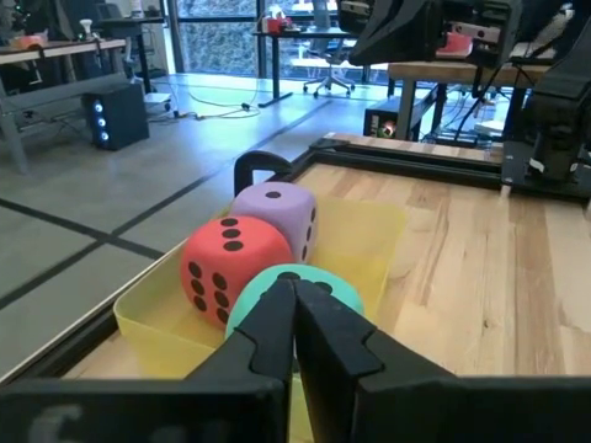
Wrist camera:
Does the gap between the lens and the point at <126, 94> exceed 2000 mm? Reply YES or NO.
YES

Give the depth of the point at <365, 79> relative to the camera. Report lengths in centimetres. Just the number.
473.8

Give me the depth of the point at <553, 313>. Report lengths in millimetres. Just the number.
394

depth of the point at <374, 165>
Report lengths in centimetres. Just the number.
70.5

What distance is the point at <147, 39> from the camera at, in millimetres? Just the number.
5114

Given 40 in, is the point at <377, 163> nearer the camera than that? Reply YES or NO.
YES

